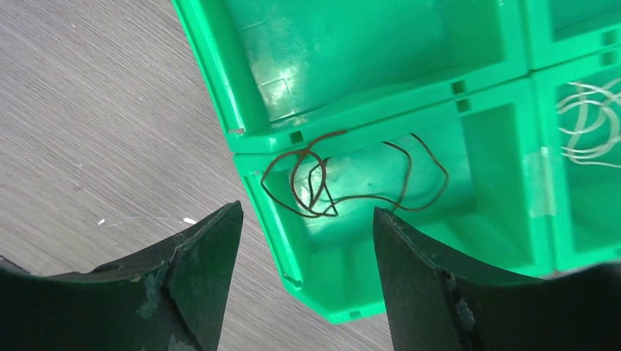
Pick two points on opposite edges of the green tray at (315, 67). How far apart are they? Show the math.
Physical size ≈ 18.5 cm
Edge pixels: (204, 76), (521, 76)
Size in the image = 521 - 204 = 317 px
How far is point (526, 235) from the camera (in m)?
0.19
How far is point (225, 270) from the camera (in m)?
0.12
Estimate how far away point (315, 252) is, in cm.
27.8
